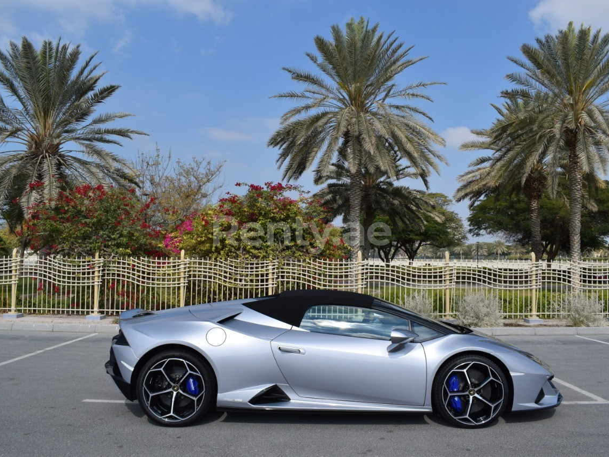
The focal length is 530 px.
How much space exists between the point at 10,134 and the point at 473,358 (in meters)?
19.1

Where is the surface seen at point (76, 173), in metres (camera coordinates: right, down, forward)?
(-8.62, -2.06, 19.81)

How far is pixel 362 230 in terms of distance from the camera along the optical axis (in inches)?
1700

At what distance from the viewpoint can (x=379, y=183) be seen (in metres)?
28.7

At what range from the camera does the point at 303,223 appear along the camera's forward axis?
14633 millimetres

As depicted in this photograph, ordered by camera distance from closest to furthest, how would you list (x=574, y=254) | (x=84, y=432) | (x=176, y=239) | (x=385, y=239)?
(x=84, y=432), (x=176, y=239), (x=574, y=254), (x=385, y=239)

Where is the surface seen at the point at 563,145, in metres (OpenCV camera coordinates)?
(9.27, -2.97, 18.84)

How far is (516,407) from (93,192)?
12.7 metres

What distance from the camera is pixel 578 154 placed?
57.9 ft

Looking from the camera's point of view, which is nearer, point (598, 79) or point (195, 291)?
point (195, 291)

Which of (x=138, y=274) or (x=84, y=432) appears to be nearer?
(x=84, y=432)

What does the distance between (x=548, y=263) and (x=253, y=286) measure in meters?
7.70

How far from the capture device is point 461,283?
43.8 ft

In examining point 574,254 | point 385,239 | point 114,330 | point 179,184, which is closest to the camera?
point 114,330

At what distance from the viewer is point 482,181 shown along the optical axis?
28.2 m

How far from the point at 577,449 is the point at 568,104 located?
16.9 metres

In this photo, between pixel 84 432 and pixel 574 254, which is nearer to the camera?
pixel 84 432

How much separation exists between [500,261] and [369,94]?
7.83 metres

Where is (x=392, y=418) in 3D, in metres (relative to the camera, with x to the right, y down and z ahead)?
(0.85, 1.83, 5.06)

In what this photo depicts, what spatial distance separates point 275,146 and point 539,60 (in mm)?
10024

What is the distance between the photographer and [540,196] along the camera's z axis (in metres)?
27.9

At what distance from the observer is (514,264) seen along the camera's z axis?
1418 cm

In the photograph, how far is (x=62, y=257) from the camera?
1412cm
